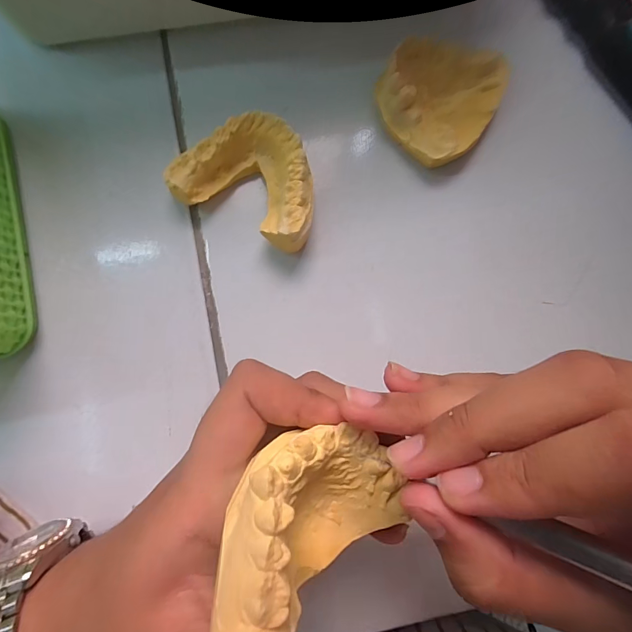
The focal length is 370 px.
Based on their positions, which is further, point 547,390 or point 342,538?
point 342,538

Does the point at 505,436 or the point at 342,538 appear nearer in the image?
the point at 505,436

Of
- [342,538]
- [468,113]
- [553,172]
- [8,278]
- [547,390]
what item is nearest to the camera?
[547,390]

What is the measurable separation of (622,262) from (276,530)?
24.2cm

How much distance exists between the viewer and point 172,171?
17.3 cm

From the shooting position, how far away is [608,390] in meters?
0.08

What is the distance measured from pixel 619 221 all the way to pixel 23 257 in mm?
320

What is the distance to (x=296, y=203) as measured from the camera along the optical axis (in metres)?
0.17

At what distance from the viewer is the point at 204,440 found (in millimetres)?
110

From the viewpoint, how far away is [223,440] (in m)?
0.11

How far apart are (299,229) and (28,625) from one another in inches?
6.80

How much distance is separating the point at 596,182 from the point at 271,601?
260 mm

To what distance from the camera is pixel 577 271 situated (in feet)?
0.74

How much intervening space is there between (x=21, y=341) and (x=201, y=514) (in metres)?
0.13

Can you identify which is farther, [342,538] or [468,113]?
[468,113]

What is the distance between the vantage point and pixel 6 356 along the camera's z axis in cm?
17.2

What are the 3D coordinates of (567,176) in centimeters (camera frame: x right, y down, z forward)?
(14.9, -8.2, 21.9)

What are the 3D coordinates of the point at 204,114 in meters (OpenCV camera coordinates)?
(-0.060, -0.108, 0.198)

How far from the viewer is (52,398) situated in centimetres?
18.2

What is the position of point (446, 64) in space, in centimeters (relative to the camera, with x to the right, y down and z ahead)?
(6.8, -13.1, 19.3)

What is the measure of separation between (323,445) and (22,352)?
159mm

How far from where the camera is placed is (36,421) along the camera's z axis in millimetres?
180

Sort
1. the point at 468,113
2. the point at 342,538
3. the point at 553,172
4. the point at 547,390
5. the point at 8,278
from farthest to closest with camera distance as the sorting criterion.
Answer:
the point at 553,172, the point at 468,113, the point at 8,278, the point at 342,538, the point at 547,390
